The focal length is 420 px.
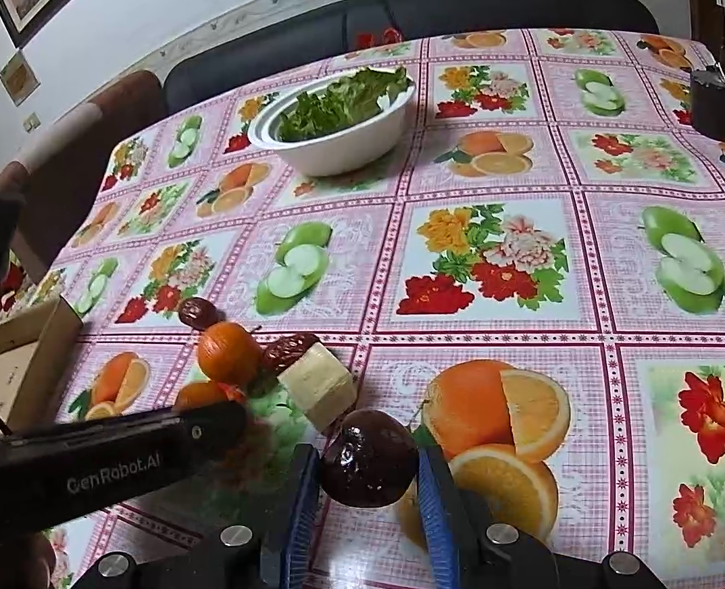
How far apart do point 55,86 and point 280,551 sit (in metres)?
2.669

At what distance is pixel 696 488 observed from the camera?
11.2cm

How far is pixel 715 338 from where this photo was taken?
152 mm

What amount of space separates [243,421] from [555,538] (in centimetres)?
14.5

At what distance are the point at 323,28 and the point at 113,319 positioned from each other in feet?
4.412

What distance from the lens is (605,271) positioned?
0.203m

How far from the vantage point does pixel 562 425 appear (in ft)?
0.502

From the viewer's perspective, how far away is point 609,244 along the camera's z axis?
215 mm

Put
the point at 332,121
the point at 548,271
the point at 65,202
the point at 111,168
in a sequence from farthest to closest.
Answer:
the point at 65,202 → the point at 111,168 → the point at 332,121 → the point at 548,271

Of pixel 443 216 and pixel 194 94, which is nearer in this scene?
pixel 443 216

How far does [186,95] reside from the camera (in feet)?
4.779

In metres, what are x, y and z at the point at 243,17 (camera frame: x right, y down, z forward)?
(-0.492, -1.191, 1.426)

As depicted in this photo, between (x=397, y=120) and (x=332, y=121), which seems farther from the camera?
(x=332, y=121)

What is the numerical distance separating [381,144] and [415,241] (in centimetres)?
11.1

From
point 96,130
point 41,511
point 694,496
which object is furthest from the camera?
point 96,130

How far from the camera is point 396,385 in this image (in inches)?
7.61

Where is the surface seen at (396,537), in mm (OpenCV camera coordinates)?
(13, 94, 142)

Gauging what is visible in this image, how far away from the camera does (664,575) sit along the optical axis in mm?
95

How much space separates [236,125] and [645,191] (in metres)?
0.446

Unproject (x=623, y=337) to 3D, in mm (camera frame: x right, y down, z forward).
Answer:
(126, 17, 172)

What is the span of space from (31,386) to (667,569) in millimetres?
409

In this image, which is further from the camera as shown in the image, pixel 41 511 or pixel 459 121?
pixel 459 121

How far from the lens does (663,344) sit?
0.161m
